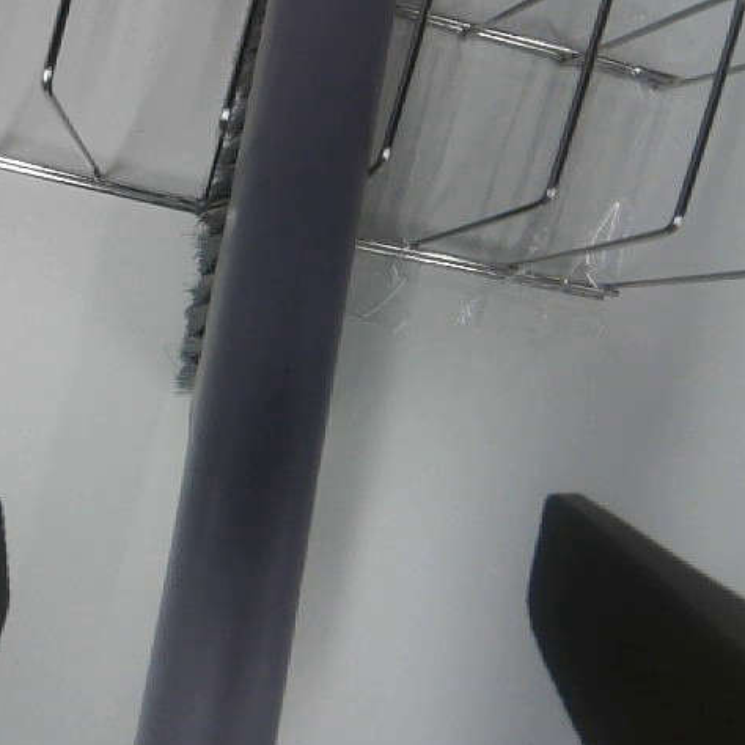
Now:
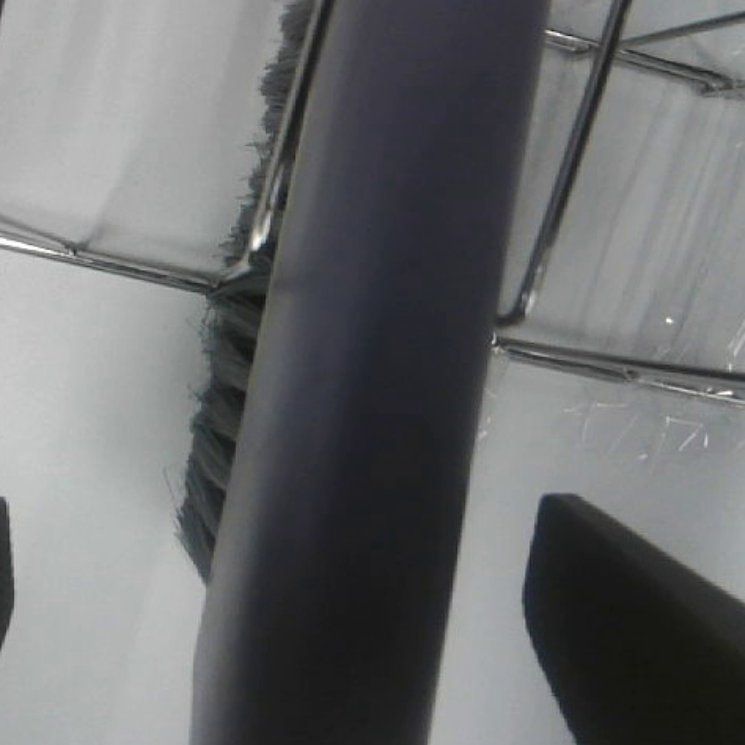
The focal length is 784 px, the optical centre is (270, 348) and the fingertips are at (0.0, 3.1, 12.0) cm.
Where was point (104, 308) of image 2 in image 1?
[119, 225]
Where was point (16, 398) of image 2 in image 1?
[53, 293]
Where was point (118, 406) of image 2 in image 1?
[130, 299]
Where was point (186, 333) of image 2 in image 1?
[181, 244]
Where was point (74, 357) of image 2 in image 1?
[97, 262]
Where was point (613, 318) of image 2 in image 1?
[501, 233]
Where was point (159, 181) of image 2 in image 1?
[159, 129]
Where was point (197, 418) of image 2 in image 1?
[190, 308]
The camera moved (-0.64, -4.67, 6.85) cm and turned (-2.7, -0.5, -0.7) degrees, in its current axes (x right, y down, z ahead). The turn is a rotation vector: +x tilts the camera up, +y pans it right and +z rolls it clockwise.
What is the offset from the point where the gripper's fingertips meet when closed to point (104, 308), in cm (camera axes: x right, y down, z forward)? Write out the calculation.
Same point in image 1: (119, 225)
Lens distortion: small
Corrected for the turn = (119, 225) rotated by (2.7, 0.5, 0.7) degrees = (127, 185)
Disparity in y = 185 − 308 = -123 px
Pixels from centre = 185 − 348 = -163 px
Depth = (focal length × move down − pixels from centre × move ahead) / disparity = (784 × (-4.67) − (-163) × 6.85) / (-123) = (-3661.28 − (-1116.55)) / (-123) = -2544.73 / (-123) = 20.7 cm
Right of the camera = (x − centre x) × depth / focal length = (104 − 270) × 20.7 / 784 = -4.4 cm
Down from the camera = (y − centre y) × depth / focal length = (308 − 348) × 20.7 / 784 = -1.1 cm
Offset = (right, down, depth) − fingertips = (-4.4, -1.1, 20.7) − (0.0, 3.1, 12.0) = (-4.4, -4.2, 8.7) cm
If I closed now, would that point be between the fingertips? no
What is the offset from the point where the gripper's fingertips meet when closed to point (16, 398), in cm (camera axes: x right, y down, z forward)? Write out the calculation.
Same point in image 1: (53, 293)
Lens distortion: small
Corrected for the turn = (53, 293) rotated by (2.7, 0.5, 0.7) degrees = (60, 253)
Disparity in y = 253 − 398 = -145 px
Pixels from centre = 253 − 348 = -95 px
Depth = (focal length × move down − pixels from centre × move ahead) / disparity = (784 × (-4.67) − (-95) × 6.85) / (-145) = (-3661.28 − (-650.75)) / (-145) = -3010.53 / (-145) = 20.8 cm
Right of the camera = (x − centre x) × depth / focal length = (16 − 270) × 20.8 / 784 = -6.7 cm
Down from the camera = (y − centre y) × depth / focal length = (398 − 348) × 20.8 / 784 = 1.3 cm
Offset = (right, down, depth) − fingertips = (-6.7, 1.3, 20.8) − (0.0, 3.1, 12.0) = (-6.7, -1.8, 8.8) cm
If I closed now, would that point be between the fingertips? no
